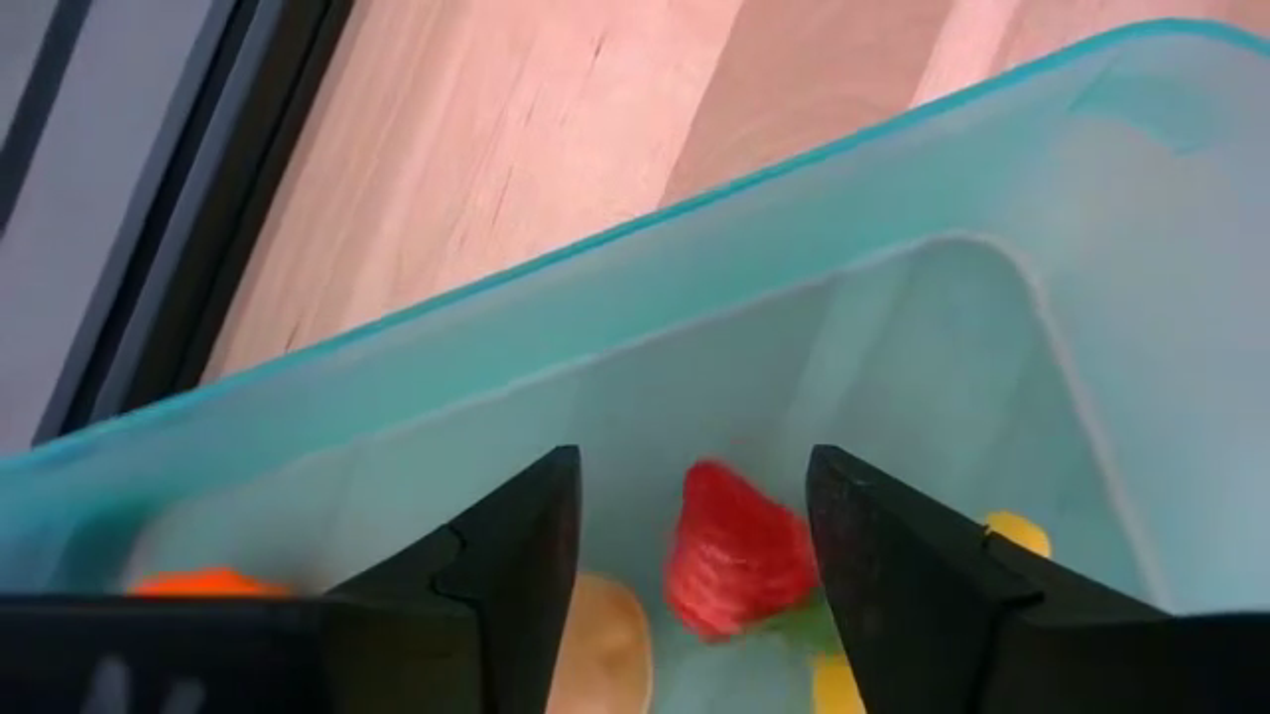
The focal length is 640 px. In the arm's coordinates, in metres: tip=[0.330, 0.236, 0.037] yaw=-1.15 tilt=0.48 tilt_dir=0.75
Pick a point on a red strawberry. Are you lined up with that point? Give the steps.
Red strawberry: at (743, 556)
Spot straight below the gripper: (707, 469)
Error right in the image ≈ 0.006 m
Error up in the image ≈ -0.015 m
Image right, in the arm's axes = (cos(yaw), sin(yaw)) = (cos(-1.15), sin(-1.15)) = (0.408, -0.913)
Image up, in the arm's axes = (-sin(yaw), cos(yaw)) = (0.913, 0.408)
Move = error right × image right + error up × image up = 0.006 × (0.408, -0.913) + (-0.015) × (0.913, 0.408) = (-0.011, -0.012) m
Goal = tip + move = (0.330, 0.236) + (-0.011, -0.012) = (0.319, 0.224) m
Distance to move = √((-0.011)² + (-0.012)²) = 0.016 m
Lined up (within 0.02 m)? 0.016 < 0.02, so yes
